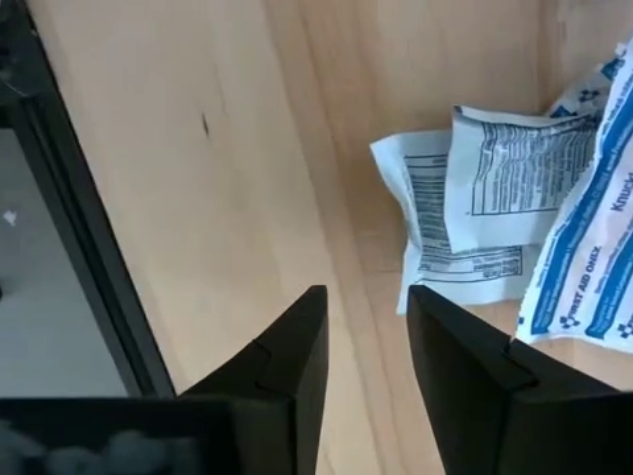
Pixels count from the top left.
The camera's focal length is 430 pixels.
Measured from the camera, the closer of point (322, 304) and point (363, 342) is point (322, 304).
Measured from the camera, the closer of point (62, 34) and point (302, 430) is point (302, 430).
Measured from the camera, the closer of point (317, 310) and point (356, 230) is point (317, 310).
